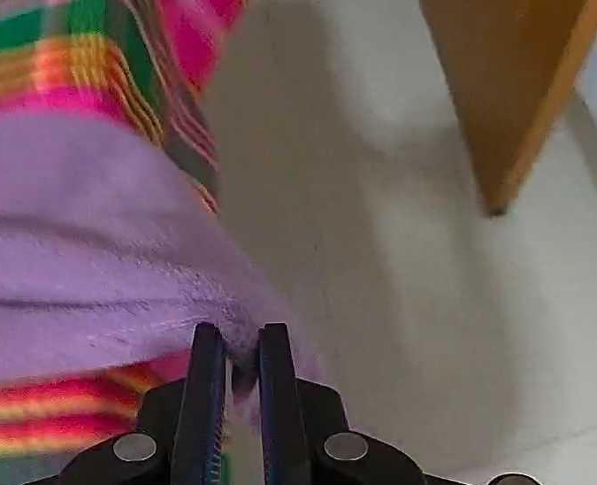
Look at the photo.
Seen from the camera, which is farther off, point 195,242 or point 462,68? Answer: point 462,68
Along the viewing direction, how far away is point 459,296? Answer: 903 millimetres
Is point 65,227 set back farther from the camera than point 579,406? Write 1 for yes and 0 for no. Answer: 0
Could you tell me how far apart point 65,227 and point 227,197 really are? Answer: 873 millimetres
